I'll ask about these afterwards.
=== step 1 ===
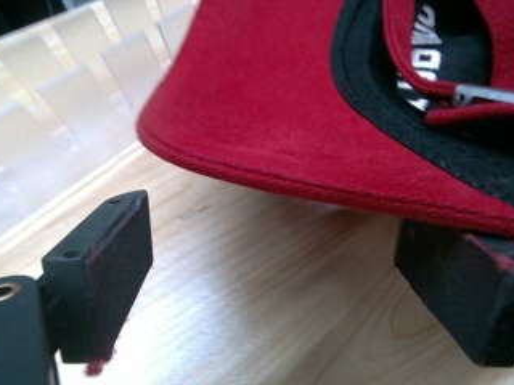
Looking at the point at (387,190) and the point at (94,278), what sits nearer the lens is the point at (94,278).
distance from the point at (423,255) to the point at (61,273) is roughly 9 cm
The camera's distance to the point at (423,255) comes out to 9 cm.
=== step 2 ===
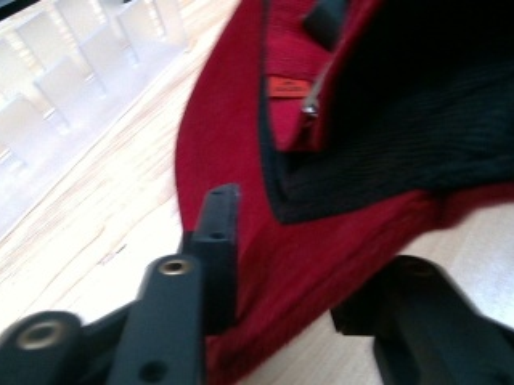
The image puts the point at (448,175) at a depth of 6 cm.
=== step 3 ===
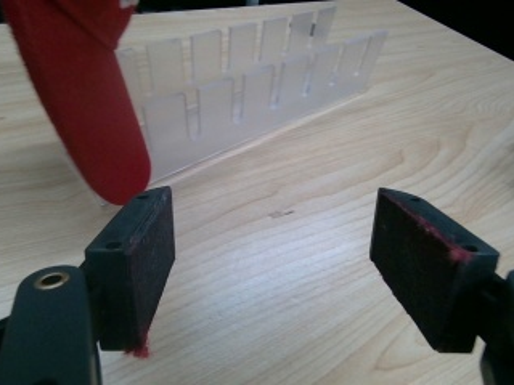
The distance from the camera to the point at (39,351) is 5 cm.
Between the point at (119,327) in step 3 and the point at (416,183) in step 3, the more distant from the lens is the point at (416,183) in step 3.
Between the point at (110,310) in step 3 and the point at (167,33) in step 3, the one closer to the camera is the point at (110,310) in step 3.
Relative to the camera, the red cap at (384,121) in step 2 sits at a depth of 8 cm.
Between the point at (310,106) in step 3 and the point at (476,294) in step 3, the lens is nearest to the point at (476,294) in step 3.
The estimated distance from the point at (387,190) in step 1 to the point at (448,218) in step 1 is 2 cm.
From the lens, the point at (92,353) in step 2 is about 6 cm away.
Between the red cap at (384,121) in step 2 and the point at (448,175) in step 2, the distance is 2 cm.
